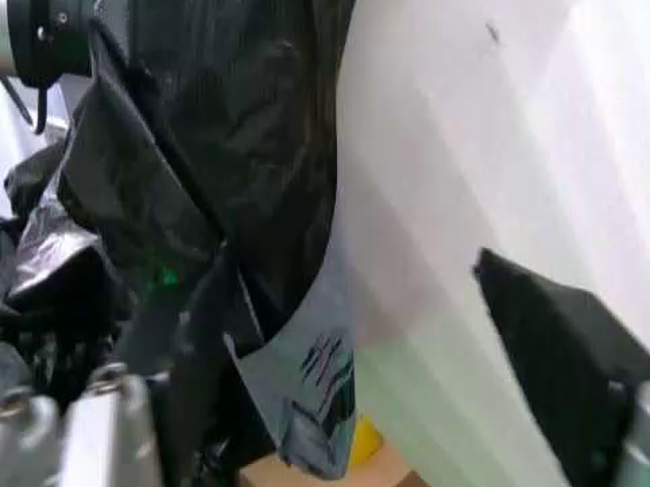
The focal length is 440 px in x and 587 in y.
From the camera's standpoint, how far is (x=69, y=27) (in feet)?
0.915

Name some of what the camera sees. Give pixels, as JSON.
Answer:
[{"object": "bag", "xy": [220, 149]}]

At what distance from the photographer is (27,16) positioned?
263 mm

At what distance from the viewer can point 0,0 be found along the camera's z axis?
255 millimetres

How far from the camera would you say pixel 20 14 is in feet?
0.855
